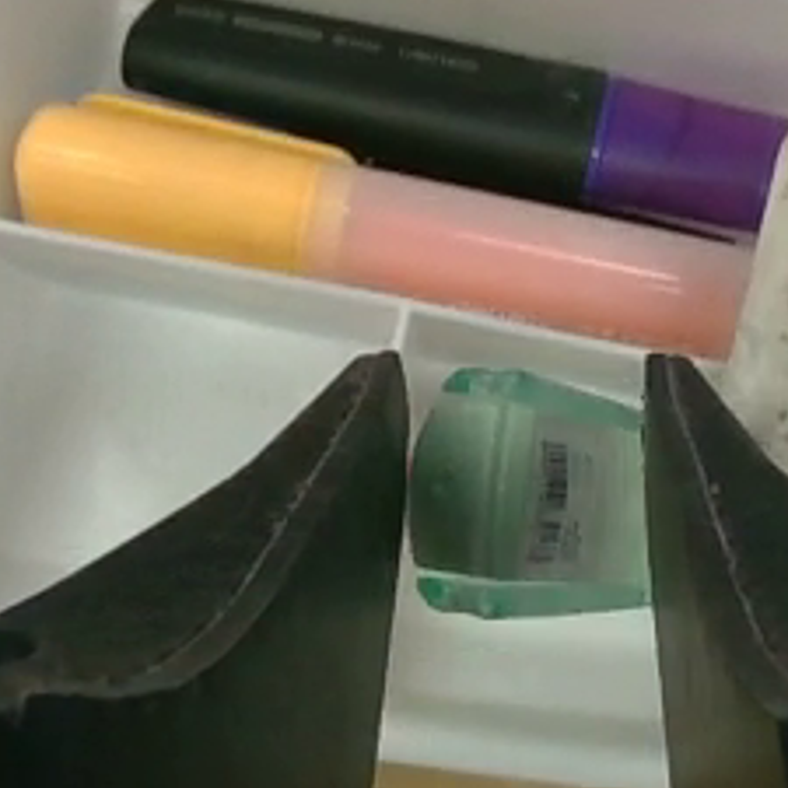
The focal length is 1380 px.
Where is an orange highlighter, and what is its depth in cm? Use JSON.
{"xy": [113, 166], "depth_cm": 18.4}
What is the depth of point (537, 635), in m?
0.183
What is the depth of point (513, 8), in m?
0.203
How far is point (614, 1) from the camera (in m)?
0.194
